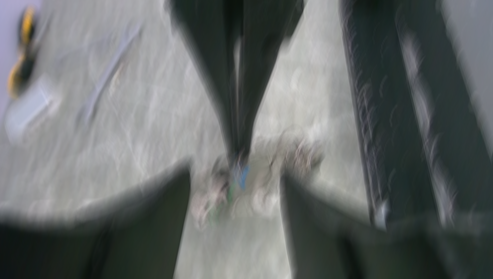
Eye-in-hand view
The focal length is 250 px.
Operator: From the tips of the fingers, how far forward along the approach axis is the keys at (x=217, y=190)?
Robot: 74 millimetres
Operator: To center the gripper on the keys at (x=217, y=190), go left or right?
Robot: left
